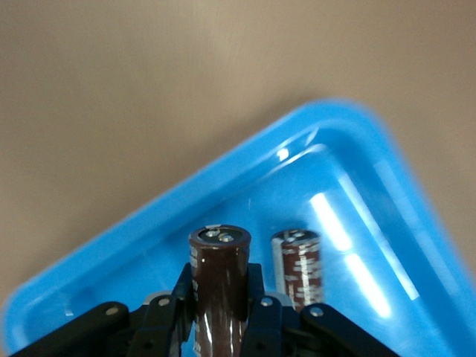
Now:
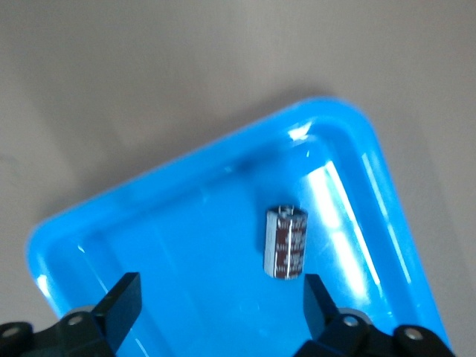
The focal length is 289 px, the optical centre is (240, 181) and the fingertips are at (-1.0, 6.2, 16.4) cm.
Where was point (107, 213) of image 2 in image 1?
[97, 265]
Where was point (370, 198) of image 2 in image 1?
[393, 206]
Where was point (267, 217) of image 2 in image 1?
[272, 245]
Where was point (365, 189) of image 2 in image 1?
[385, 196]
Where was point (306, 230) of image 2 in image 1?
[321, 255]
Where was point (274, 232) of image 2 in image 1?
[280, 261]
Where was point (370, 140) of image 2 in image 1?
[382, 139]
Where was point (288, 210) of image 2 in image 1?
[296, 235]
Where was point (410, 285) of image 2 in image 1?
[458, 297]
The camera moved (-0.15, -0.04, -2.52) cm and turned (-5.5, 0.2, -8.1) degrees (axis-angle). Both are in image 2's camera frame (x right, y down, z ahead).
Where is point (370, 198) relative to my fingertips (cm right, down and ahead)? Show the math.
In image 1: (393, 206)
Lens distortion: small
With the camera's turn undone = (393, 206) rotated by (5.5, -0.2, 8.1) degrees = (388, 199)
Disparity in x = 388 - 370 = 18 px
Pixels from centre = 388 - 240 = 148 px
Depth = (focal length * move right - pixels from centre * move ahead) / disparity = (289 * (-0.15) - 148 * (-2.52)) / 18 = (-43.35 - (-372.96)) / 18 = 329.61 / 18 = 18.3 cm
Right of the camera = (x - centre x) * depth / focal length = (370 - 240) * 18.3 / 289 = 8.2 cm
Down from the camera = (y - centre y) * depth / focal length = (198 - 181) * 18.3 / 289 = 1.1 cm
Offset = (right, down, depth) - fingertips = (8.2, 1.1, 18.3) - (-1.0, 6.2, 16.4) = (9.2, -5.1, 1.9) cm
Would closing now pinch that exact spot? no
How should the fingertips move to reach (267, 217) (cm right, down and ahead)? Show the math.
In image 1: (272, 245)
Lens distortion: small
With the camera's turn undone = (272, 245) rotated by (5.5, -0.2, 8.1) degrees = (263, 220)
Disparity in x = 263 - 267 = -4 px, too small to triangulate
Depth ~ 20.7 cm
Right of the camera = (x - centre x) * depth / focal length = (267 - 240) * 20.7 / 289 = 1.9 cm
Down from the camera = (y - centre y) * depth / focal length = (217 - 181) * 20.7 / 289 = 2.6 cm
Offset = (right, down, depth) - fingertips = (1.9, 2.6, 20.7) - (-1.0, 6.2, 16.4) = (2.9, -3.6, 4.3) cm
Would closing now pinch that exact spot? no
